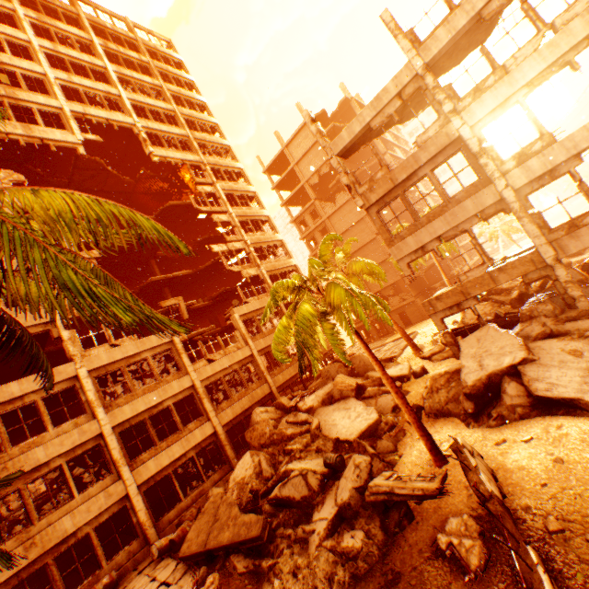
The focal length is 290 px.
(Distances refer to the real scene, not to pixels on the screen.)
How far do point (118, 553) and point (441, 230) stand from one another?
1966cm

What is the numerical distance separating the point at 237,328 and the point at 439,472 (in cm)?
1607

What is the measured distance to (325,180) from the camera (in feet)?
149

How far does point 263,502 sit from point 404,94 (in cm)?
1763

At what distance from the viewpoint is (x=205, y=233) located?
34812 millimetres

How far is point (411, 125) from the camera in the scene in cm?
6981

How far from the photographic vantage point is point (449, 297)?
13.3 m

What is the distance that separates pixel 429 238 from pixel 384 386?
28.6 feet

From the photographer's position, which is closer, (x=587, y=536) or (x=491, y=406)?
(x=587, y=536)

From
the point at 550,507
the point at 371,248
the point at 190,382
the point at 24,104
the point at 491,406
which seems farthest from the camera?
the point at 371,248

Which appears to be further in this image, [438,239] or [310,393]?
[310,393]

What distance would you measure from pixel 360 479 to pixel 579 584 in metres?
5.45

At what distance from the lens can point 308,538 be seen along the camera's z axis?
30.1ft

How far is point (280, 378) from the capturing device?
22.2m

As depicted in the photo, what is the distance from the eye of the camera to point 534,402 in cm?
901

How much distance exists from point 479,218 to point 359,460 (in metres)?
10.5

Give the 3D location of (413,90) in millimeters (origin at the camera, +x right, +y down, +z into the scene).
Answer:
(5033, -8609, 12438)

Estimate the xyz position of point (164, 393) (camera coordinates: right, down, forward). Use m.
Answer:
(-7.27, 5.52, 16.44)

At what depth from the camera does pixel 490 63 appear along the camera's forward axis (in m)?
10.8

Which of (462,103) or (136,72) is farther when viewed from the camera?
(136,72)

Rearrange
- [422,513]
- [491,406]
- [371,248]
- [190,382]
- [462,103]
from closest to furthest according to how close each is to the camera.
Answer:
[422,513] < [491,406] < [462,103] < [190,382] < [371,248]

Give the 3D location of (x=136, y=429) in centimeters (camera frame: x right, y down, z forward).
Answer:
(-1146, 979, 2139)

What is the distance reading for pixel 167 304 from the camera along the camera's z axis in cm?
2152
